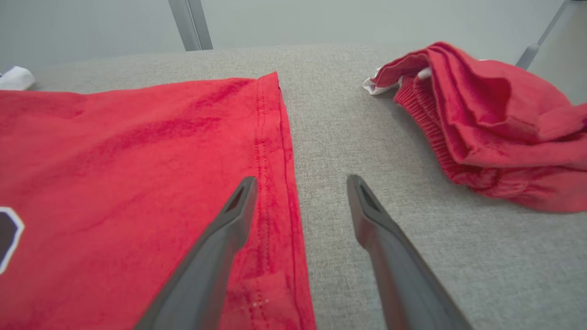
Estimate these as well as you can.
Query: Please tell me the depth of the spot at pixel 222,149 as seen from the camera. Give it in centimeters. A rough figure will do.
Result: around 15 centimeters
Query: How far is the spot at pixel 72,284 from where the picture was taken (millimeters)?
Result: around 100 millimeters
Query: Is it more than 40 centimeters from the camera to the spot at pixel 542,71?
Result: yes
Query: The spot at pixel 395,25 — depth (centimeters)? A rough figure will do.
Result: around 60 centimeters
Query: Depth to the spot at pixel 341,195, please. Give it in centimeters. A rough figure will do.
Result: around 13 centimeters
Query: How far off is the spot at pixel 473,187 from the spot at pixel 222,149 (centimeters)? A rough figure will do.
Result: around 16 centimeters
